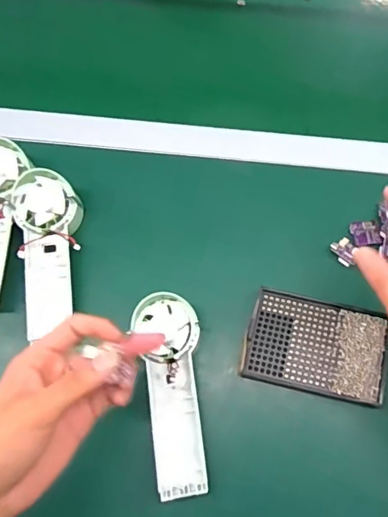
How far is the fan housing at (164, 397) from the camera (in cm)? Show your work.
Endpoints: (158, 292), (193, 497)
True size: about 19.3 cm
Size in pixels = sqrt((193 - 158)^2 + (497 - 292)^2) = 208 px
Focal length: about 470 px
Depth = focal length * true size / size in pixels = 470 * 19.3 / 208 = 43.6 cm
